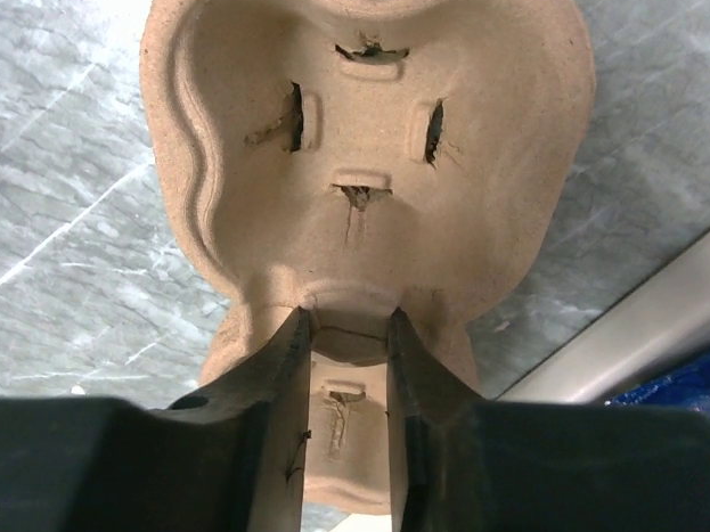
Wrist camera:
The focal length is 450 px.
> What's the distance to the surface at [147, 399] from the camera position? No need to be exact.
29 cm.
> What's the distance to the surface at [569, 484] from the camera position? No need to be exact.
3 cm.
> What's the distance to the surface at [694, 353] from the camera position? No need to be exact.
18 cm.
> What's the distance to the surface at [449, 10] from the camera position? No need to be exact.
10 cm.
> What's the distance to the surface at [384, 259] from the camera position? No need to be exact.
15 cm.
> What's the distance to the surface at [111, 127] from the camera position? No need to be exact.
19 cm.
